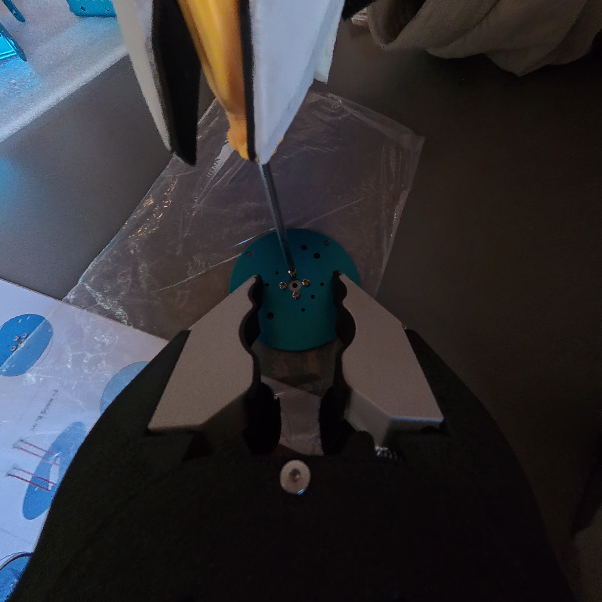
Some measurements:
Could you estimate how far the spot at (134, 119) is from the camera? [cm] approx. 20.2 cm
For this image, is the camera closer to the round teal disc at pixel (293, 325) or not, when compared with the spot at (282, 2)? no
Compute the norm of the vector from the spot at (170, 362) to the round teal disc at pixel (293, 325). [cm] approx. 7.8 cm
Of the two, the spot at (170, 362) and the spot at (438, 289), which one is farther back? the spot at (438, 289)
